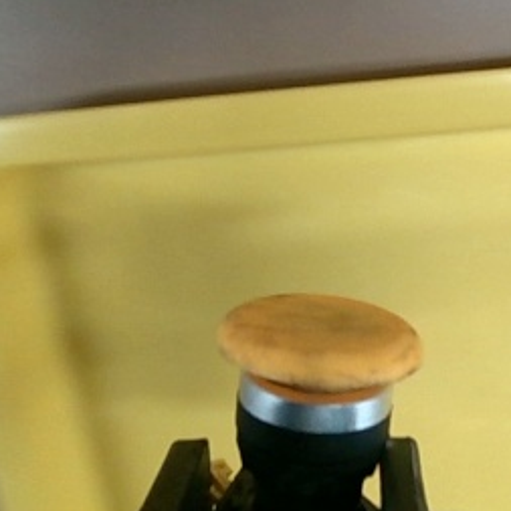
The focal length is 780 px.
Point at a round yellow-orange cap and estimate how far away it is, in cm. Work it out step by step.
Pixel: (320, 344)
Edge pixels: (219, 346), (421, 346)
Span in pixels = 421 - 219 = 202 px
Physical span ≈ 4.0 cm
Distance from the camera = focal length · physical span / span in pixels = 780 · 4.0 / 202 = 15.4 cm
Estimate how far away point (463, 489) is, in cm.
28.9
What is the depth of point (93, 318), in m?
0.27
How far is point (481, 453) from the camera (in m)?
0.28
